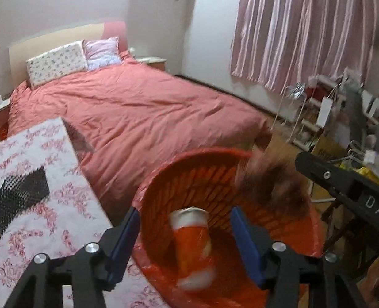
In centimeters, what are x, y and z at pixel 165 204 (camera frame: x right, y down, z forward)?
(-4.0, 8.5, 30.8)

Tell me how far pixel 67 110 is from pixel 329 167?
121.8cm

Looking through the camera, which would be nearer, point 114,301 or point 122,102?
point 114,301

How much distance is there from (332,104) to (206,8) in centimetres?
220.6

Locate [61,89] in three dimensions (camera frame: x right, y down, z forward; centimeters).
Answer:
(-106.4, -56.2, 124.2)

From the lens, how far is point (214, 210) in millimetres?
398

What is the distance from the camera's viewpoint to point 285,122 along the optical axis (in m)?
2.033

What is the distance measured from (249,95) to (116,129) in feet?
6.825

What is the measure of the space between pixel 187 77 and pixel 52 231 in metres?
3.174

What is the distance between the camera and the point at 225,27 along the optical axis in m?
2.186

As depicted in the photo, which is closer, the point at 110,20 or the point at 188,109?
the point at 188,109

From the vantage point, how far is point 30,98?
3.624 feet

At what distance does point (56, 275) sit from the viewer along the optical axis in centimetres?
4.9

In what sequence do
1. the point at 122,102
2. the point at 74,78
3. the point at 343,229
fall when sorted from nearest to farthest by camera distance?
1. the point at 343,229
2. the point at 122,102
3. the point at 74,78

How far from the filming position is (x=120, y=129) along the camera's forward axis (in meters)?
0.806

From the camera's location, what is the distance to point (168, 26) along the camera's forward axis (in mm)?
2376

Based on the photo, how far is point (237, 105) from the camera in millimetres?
1137
